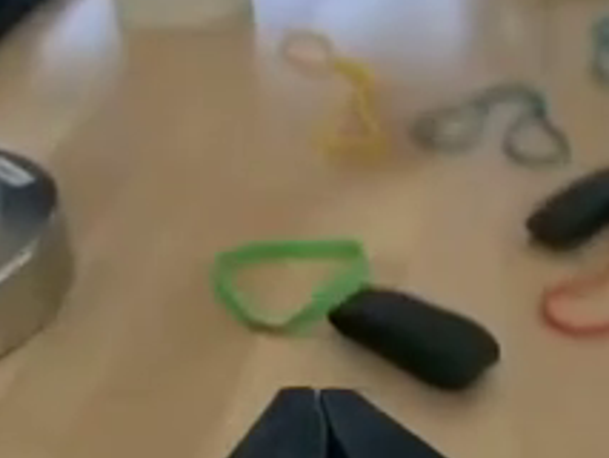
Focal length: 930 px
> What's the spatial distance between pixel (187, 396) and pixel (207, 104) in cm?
22.1
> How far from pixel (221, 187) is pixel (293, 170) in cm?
3.6
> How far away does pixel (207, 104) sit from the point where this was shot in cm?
49.9
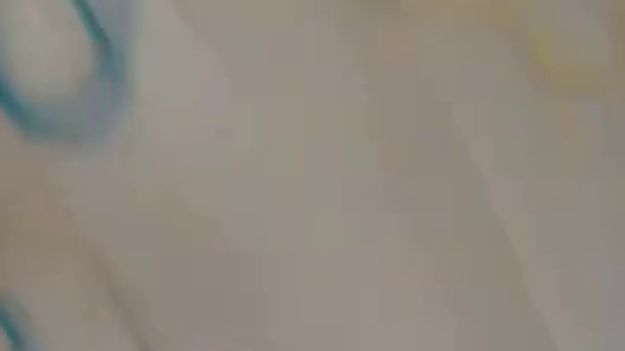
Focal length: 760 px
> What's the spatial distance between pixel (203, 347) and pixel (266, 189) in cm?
4.0
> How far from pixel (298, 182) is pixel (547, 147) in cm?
6.6
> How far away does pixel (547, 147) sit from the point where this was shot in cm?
20.5
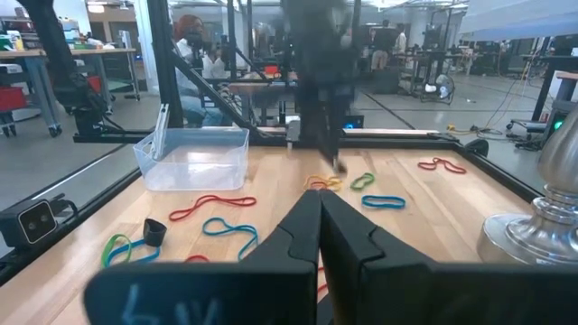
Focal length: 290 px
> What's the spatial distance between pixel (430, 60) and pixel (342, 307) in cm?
479.1
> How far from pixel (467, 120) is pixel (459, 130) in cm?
39.4
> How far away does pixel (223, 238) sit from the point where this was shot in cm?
39.8
